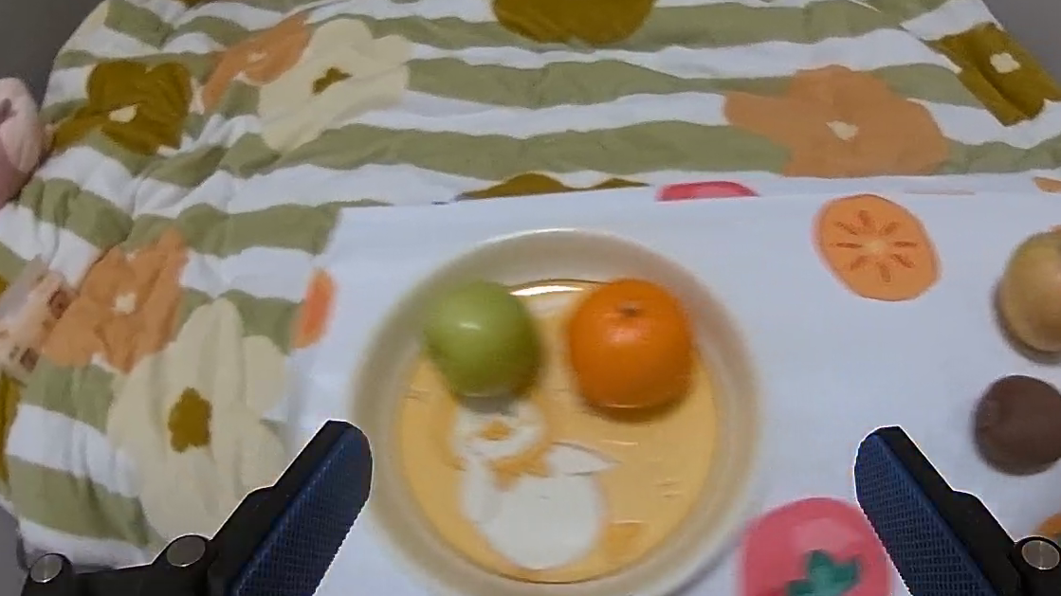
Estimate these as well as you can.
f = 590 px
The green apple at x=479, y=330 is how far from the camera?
Around 25.3 cm
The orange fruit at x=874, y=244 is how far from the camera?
Around 34.0 cm
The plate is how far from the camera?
Around 24.7 cm
